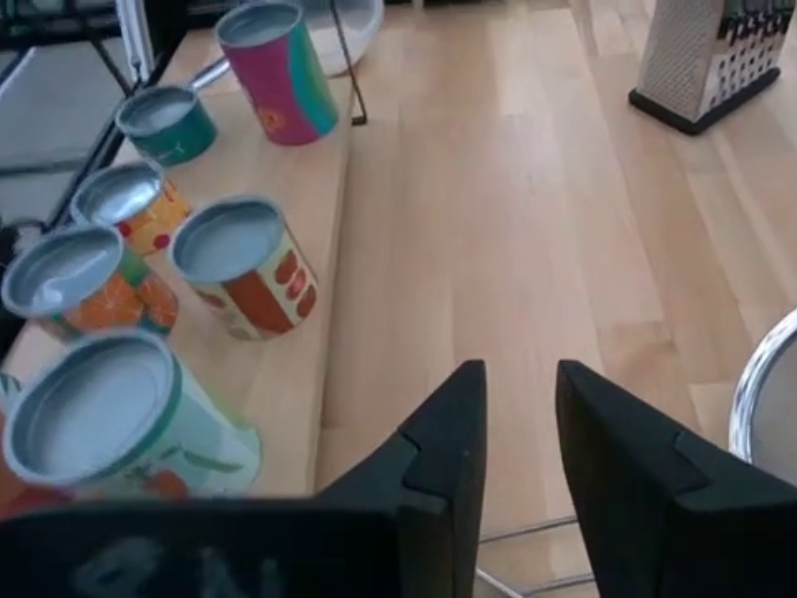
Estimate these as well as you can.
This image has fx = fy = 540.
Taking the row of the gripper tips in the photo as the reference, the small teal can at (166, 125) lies above it.
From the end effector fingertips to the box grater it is 39.2 cm.
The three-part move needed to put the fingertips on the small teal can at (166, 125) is 25.1 cm to the left, 3.7 cm up and 33.6 cm forward.
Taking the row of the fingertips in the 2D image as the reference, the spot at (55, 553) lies below it.
